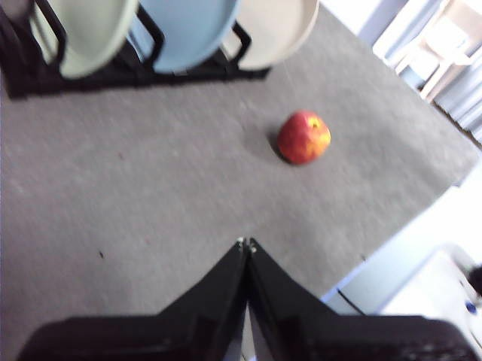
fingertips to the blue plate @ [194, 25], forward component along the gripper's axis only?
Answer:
37.7 cm along the approach axis.
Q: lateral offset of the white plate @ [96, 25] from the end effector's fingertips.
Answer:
My estimate is 17.1 cm to the left.
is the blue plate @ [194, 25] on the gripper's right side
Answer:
nope
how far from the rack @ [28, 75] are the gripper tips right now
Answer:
That's about 36.8 cm.
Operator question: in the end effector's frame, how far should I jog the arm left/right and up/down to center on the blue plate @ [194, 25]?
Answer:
Shift 6.8 cm to the left and 10.5 cm up.
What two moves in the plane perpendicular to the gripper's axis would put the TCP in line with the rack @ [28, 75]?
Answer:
In the gripper's own frame, pointing the fingers straight at the rack @ [28, 75] calls for a shift of 23.8 cm to the left and 4.9 cm up.
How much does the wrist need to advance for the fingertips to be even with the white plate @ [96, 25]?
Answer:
That'd be 31.4 cm.
